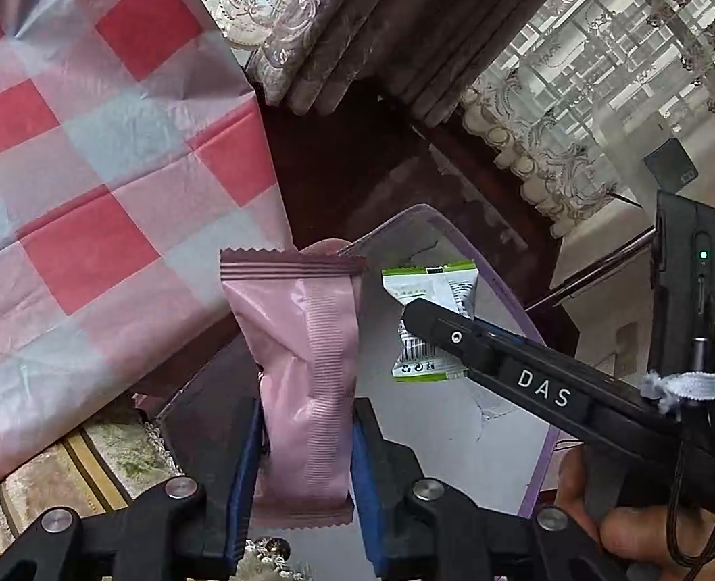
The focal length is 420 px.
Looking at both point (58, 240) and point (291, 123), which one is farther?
point (291, 123)

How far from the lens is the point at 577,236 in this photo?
1.556m

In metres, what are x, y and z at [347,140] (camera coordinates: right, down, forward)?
(-0.027, -0.531, 1.417)

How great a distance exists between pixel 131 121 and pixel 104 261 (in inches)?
3.80

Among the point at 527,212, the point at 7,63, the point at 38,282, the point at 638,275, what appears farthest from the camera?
the point at 527,212

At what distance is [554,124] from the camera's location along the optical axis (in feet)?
4.539

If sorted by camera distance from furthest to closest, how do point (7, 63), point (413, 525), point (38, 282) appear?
point (7, 63) → point (38, 282) → point (413, 525)

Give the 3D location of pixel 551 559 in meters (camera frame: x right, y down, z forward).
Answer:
(0.037, 0.047, 0.057)

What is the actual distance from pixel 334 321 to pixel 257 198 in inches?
5.64

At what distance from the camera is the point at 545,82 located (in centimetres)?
133.1

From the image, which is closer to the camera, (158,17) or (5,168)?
(5,168)

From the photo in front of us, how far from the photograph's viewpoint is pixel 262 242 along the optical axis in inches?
8.79

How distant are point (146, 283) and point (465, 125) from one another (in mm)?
1678

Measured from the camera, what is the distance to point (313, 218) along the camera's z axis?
1.165 metres

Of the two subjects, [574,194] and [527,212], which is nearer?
[574,194]

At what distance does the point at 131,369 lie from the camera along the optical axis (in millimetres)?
159

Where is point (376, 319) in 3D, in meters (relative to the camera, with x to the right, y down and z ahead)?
(0.020, 0.030, 0.428)

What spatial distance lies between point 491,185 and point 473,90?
420 mm

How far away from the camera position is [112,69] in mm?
202

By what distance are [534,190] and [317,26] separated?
108.5 cm

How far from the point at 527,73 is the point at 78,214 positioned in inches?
64.18

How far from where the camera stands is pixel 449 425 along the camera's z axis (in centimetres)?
42.3

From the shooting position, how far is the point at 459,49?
1272mm
